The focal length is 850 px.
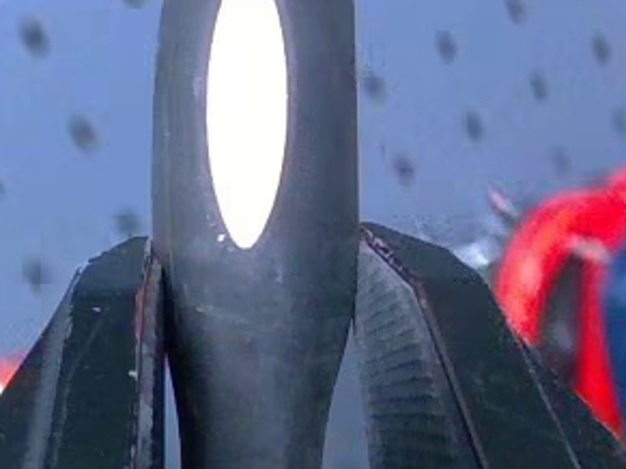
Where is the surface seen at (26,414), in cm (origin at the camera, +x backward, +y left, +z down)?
(-6.8, 2.3, 1.5)

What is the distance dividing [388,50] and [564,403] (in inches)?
5.99

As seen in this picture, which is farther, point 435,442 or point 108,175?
point 108,175

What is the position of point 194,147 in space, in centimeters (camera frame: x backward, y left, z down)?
(-9.0, 1.3, -0.9)

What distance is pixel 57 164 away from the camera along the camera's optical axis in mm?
180

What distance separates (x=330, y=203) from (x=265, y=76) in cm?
1.5

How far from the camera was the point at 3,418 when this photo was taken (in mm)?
68

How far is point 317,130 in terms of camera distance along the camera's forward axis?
93 millimetres

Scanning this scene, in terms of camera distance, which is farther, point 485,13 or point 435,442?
point 485,13

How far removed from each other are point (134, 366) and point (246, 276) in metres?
0.020

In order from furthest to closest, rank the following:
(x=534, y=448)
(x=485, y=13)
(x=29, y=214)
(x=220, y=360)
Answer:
(x=485, y=13) > (x=29, y=214) > (x=220, y=360) > (x=534, y=448)

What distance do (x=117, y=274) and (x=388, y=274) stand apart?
0.028m

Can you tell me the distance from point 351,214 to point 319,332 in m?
0.014

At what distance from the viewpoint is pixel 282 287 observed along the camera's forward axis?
8.9 centimetres

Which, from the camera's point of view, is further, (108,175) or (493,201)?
(493,201)

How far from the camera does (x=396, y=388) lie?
8.6 cm

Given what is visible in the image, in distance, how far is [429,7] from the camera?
0.218 metres

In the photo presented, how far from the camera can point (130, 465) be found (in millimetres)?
63

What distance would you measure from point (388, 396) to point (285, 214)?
2.1 cm

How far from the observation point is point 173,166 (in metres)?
0.092

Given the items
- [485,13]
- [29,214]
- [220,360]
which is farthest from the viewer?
[485,13]

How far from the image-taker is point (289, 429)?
90 millimetres

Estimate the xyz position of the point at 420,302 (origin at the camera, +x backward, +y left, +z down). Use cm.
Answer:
(-8.2, -1.0, 0.6)
